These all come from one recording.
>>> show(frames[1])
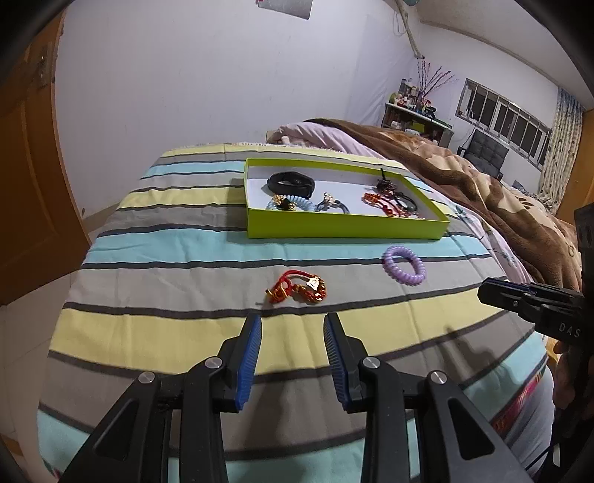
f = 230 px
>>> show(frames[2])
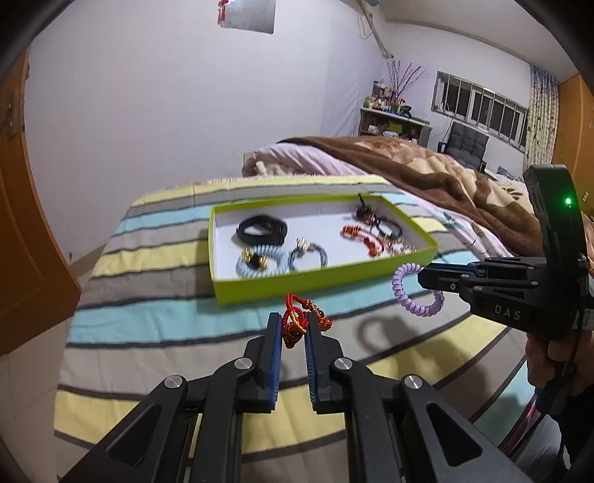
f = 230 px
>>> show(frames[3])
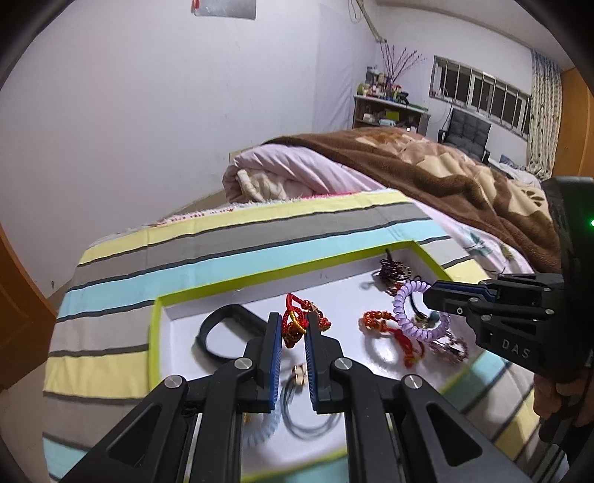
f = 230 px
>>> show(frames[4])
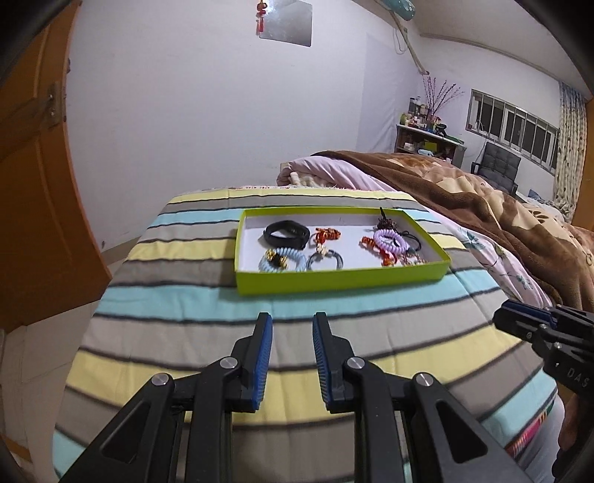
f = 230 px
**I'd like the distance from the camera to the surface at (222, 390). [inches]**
~2.5 in

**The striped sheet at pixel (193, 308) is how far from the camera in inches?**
~8.8 in

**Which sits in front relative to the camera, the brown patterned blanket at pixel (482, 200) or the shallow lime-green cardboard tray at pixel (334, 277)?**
the shallow lime-green cardboard tray

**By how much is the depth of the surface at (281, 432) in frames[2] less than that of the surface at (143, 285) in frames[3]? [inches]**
3.6 in

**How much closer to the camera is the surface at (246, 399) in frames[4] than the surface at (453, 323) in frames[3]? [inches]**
5.1 in

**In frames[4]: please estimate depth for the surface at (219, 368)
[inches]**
~2.8 in

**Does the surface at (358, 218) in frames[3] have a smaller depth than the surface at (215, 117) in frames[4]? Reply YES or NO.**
YES

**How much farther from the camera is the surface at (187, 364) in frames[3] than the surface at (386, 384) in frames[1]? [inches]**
3.8 in

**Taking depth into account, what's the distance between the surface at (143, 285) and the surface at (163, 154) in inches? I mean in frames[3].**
~40.0 in

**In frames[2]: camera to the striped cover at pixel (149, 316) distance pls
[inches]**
~7.4 in

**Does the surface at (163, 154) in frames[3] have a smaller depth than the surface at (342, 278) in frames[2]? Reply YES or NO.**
NO

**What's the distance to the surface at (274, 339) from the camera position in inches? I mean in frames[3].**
~3.7 in

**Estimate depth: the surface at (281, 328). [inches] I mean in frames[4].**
~8.4 in

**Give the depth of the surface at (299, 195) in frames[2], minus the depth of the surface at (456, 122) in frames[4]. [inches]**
-52.3 in

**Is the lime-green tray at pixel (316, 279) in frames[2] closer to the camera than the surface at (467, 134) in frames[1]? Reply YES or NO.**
YES

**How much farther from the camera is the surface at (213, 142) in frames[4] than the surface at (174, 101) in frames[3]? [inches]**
12.8 in

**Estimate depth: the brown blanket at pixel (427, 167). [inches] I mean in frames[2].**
~28.6 in

